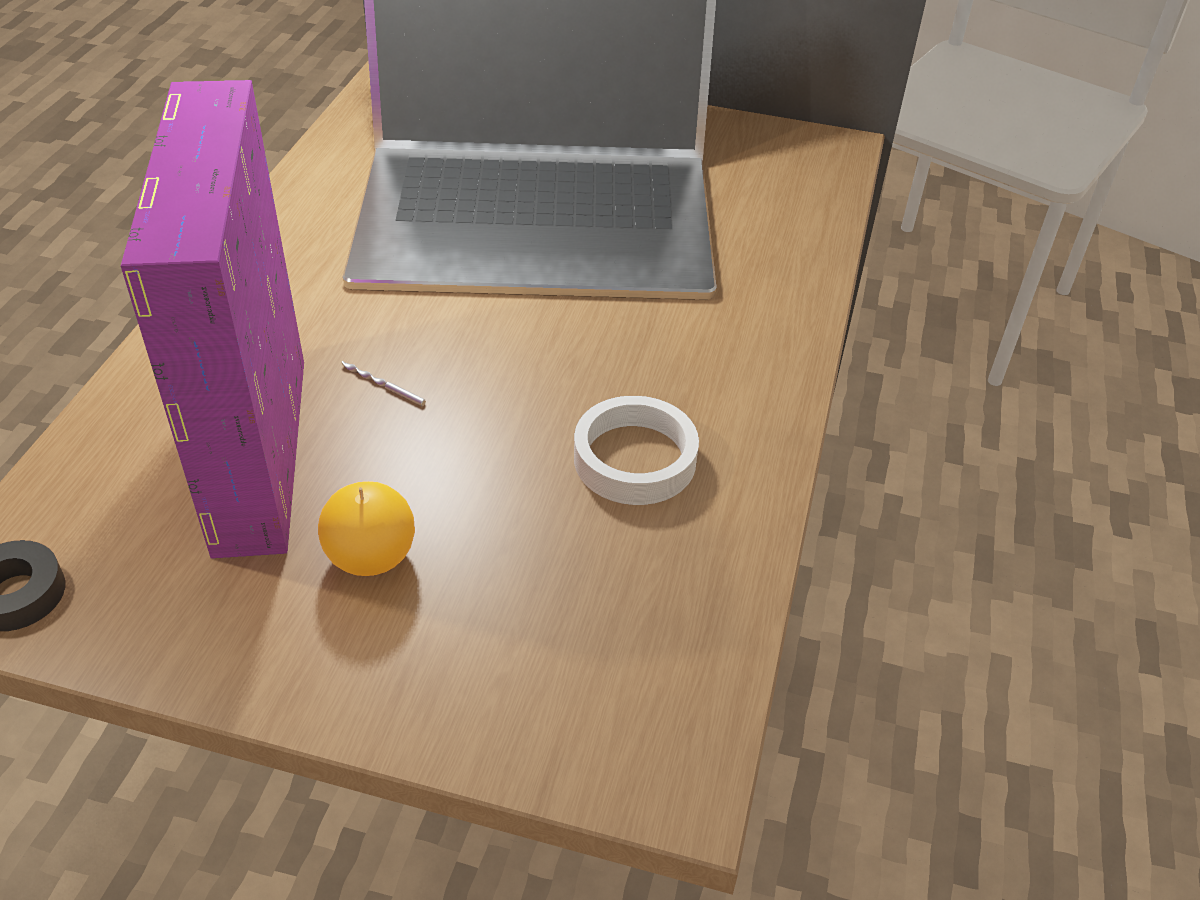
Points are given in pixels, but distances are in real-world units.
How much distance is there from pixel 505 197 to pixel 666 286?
20.3cm

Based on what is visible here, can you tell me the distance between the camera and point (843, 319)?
1069 mm

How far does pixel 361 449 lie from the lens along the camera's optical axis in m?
0.93

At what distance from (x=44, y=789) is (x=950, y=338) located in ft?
6.15

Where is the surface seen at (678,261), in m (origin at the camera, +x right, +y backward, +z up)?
(0.073, -1.102, 0.174)

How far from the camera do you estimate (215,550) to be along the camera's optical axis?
0.84 m

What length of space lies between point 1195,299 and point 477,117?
6.659 ft

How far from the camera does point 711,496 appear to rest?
91.1 cm

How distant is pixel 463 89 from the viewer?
3.903ft

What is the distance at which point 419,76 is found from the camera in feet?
3.88

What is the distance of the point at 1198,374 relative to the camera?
2.46 metres

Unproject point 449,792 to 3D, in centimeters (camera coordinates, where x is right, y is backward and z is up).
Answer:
(-9.2, -73.0, -21.0)

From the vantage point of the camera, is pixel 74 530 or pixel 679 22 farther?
pixel 679 22

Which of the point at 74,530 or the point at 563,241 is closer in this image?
the point at 74,530

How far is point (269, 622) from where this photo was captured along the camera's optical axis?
815mm

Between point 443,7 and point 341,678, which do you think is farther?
point 443,7

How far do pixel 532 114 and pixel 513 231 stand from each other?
154 mm
